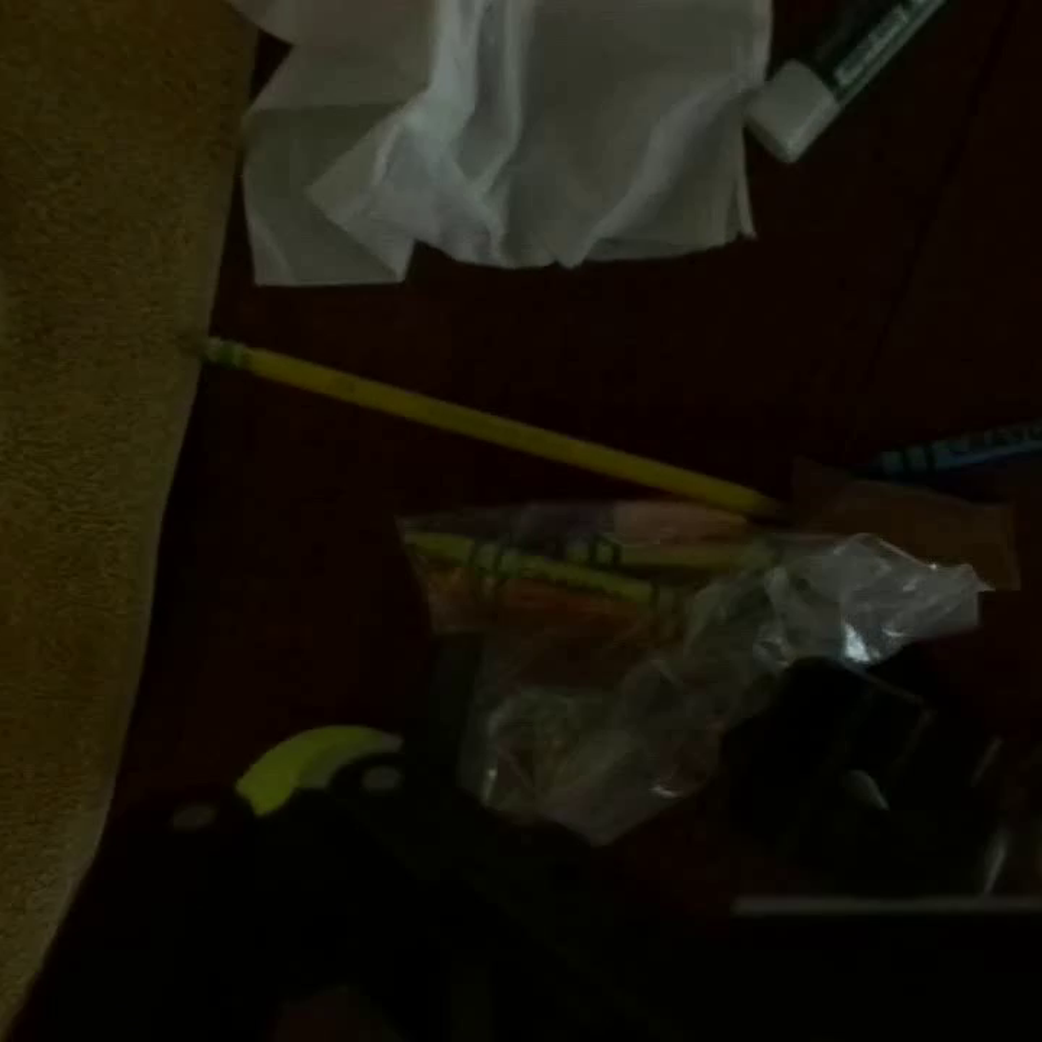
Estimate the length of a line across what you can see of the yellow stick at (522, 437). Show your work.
True size ~ 16.5 cm
Edge pixels: (208, 348), (782, 512)
Size in the image = sqrt((782 - 208)**2 + (512 - 348)**2) = 597 px
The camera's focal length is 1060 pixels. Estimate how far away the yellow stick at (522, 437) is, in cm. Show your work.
Depth = focal length * true size / size in the image = 1060 * 16.5 / 597 = 29.3 cm
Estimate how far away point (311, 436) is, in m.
0.300
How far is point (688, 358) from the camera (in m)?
0.293
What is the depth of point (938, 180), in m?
0.280
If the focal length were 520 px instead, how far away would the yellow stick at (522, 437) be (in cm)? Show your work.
Depth = focal length * true size / size in the image = 520 * 16.5 / 597 = 14.4 cm
